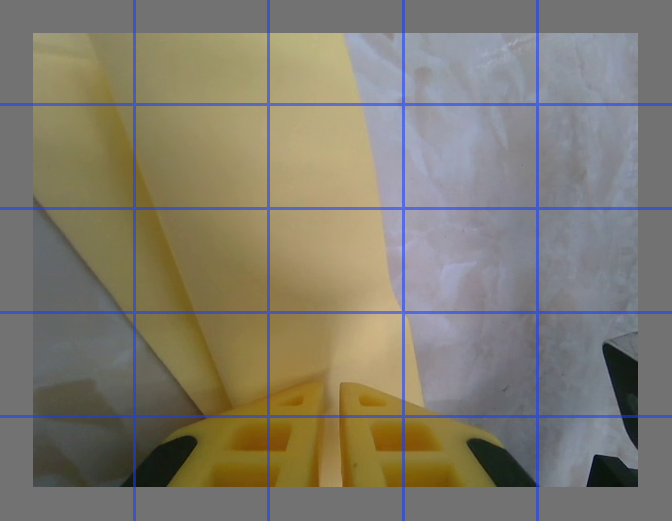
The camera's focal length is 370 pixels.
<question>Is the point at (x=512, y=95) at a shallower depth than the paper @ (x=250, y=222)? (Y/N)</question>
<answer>N</answer>
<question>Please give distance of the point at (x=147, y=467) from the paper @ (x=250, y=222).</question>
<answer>They're about 4.7 cm apart.</answer>
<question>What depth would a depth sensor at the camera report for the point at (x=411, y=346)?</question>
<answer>Depth: 11.6 cm.</answer>
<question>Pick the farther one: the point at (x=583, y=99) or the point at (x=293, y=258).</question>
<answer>The point at (x=583, y=99) is deeper.</answer>
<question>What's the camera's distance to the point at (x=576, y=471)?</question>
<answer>Looks like 21.3 cm.</answer>
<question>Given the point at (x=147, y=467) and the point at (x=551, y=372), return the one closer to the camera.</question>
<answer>The point at (x=147, y=467) is closer to the camera.</answer>
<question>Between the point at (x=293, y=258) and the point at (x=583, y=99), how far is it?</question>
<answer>~19.4 cm</answer>
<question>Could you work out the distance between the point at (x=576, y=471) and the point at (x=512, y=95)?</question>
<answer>About 21.0 cm, straight-line.</answer>
